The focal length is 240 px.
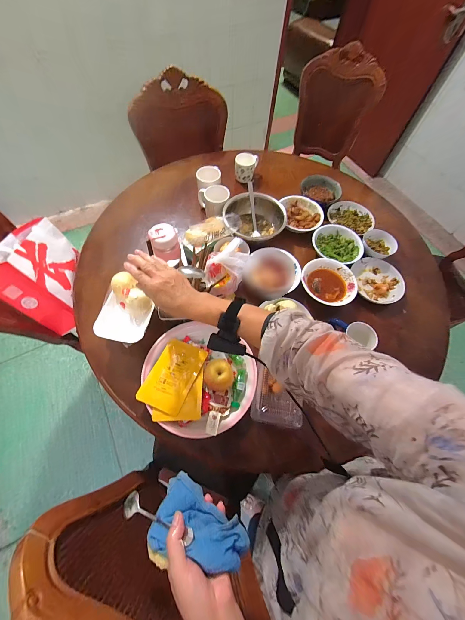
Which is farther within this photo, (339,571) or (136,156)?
(136,156)

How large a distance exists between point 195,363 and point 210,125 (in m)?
1.204

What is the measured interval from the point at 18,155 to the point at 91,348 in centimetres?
195.6

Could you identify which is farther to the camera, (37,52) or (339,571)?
(37,52)

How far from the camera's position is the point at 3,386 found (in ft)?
4.519

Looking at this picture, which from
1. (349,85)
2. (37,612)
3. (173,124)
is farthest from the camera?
(349,85)

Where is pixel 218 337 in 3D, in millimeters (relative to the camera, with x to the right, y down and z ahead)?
(-25, 50, 436)

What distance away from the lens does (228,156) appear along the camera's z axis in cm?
124.0

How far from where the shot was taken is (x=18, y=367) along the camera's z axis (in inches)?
56.33

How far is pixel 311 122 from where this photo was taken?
162.4 centimetres

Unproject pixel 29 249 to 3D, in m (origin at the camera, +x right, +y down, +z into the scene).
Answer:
(-0.613, -0.184, 0.718)

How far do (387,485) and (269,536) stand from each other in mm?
457

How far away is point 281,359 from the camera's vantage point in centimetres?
36.4

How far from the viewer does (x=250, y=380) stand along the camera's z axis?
646mm

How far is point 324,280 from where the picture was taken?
0.802 metres

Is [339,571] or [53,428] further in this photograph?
[53,428]

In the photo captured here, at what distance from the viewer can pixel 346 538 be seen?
10.09 inches

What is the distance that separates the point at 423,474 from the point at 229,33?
9.415 feet

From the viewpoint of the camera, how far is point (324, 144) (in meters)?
1.682

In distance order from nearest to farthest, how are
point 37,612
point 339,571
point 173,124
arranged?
point 339,571
point 37,612
point 173,124

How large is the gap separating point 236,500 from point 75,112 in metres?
2.491

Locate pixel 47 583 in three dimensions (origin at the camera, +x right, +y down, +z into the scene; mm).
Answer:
(-278, 410, 357)

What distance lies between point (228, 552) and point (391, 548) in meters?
0.214
